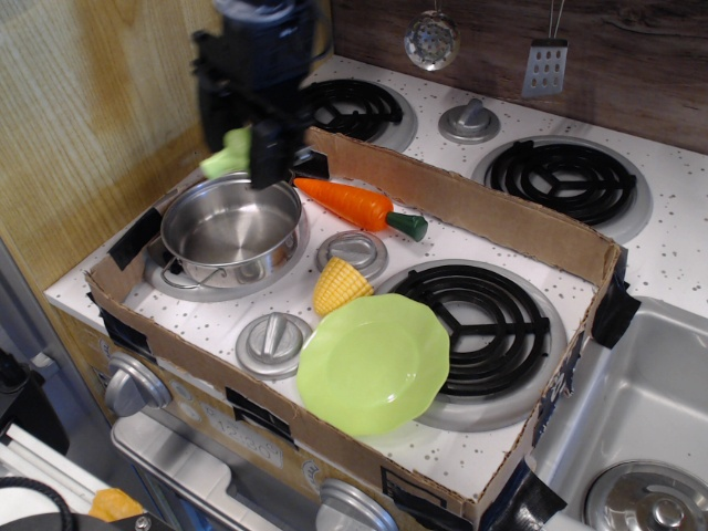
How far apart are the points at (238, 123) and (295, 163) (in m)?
0.077
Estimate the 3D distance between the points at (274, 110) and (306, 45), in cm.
4.3
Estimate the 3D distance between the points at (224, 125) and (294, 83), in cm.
6.6
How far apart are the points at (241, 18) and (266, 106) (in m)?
0.049
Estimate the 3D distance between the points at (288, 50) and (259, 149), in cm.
5.7
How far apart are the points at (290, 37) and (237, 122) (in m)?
0.087
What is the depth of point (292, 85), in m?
0.384
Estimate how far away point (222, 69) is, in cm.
38.1
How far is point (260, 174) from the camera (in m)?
0.397
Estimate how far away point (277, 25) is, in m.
0.343
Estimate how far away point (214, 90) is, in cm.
40.1
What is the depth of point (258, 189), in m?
0.410
